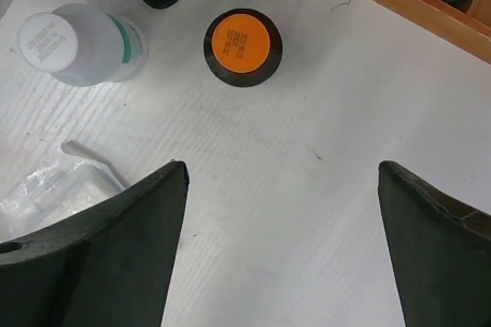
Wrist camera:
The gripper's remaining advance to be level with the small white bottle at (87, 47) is 77 mm.
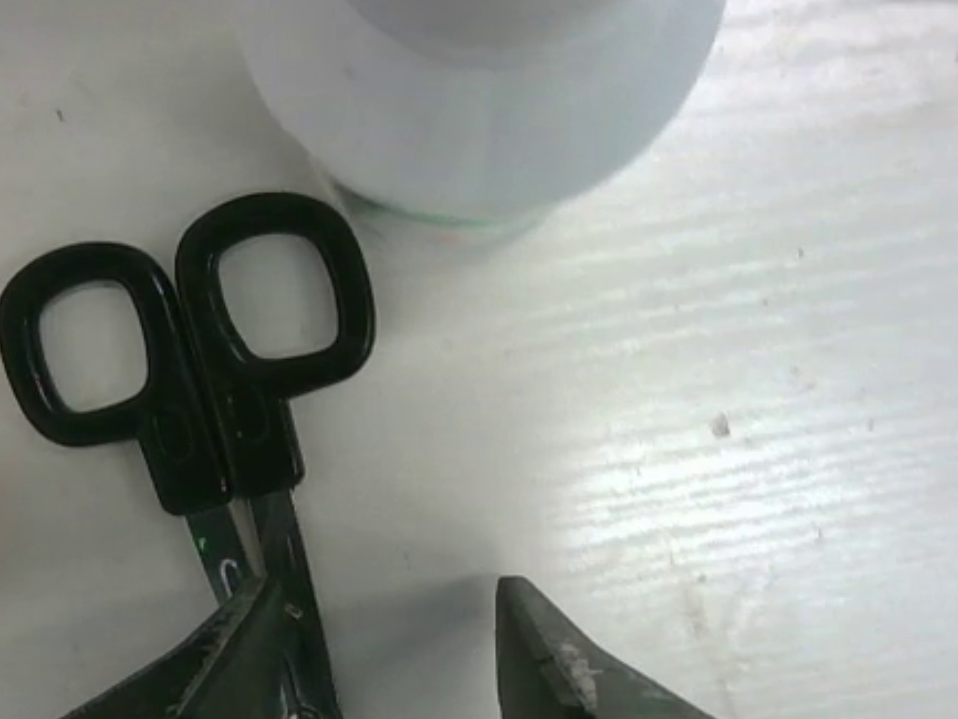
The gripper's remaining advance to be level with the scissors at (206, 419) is 21 mm.
